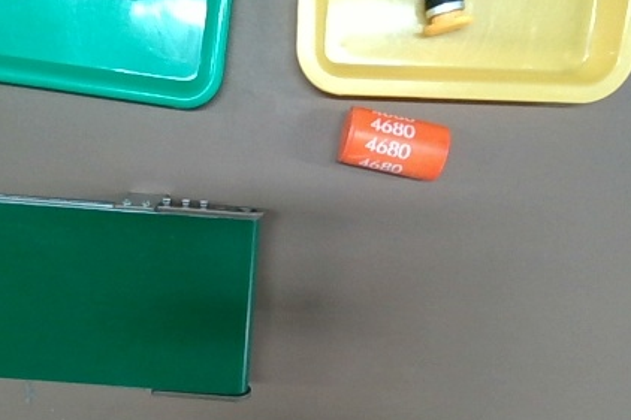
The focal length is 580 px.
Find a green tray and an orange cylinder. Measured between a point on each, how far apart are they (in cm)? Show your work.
Green tray: at (69, 35), depth: about 47.7 cm
Orange cylinder: at (379, 142), depth: about 46.1 cm
Offset in the image plane: about 26.9 cm
Depth offset = 47.7 - 46.1 = 1.6 cm
Straight-line distance = sqrt(offset in the image plane^2 + depth offset^2) = sqrt(26.9^2 + 1.6^2) = 26.9 cm
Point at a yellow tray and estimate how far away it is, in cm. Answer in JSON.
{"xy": [551, 38], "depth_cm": 47.1}
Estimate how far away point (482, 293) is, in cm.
52.5
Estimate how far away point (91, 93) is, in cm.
46.7
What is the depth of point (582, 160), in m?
0.493
